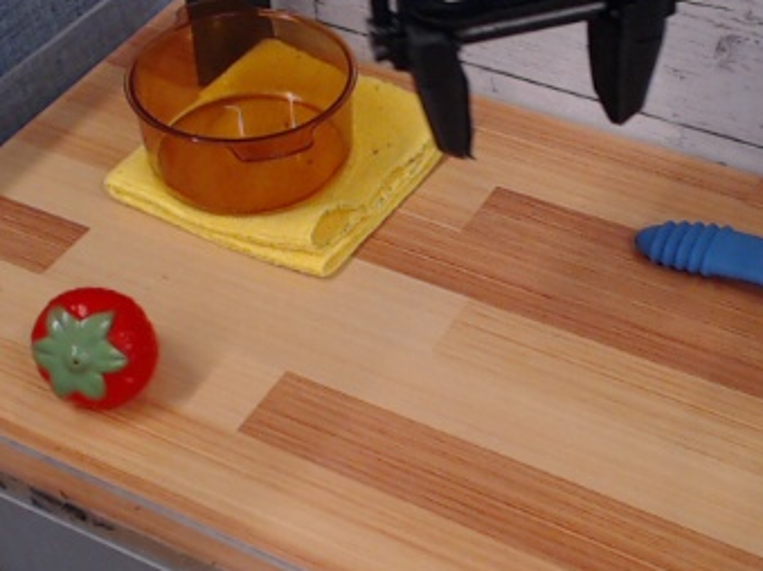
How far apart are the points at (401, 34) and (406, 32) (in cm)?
0.2
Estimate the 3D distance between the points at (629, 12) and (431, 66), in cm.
6.1
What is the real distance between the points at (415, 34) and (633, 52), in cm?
7.0
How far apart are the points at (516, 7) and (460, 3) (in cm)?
1.7
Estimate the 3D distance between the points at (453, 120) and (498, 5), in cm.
3.8
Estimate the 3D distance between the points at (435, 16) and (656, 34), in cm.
6.8
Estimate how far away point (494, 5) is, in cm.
41.1
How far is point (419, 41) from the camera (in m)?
0.40
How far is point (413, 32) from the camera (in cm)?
40.0
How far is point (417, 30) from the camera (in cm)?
40.0
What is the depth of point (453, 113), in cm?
42.3
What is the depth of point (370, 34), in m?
0.41
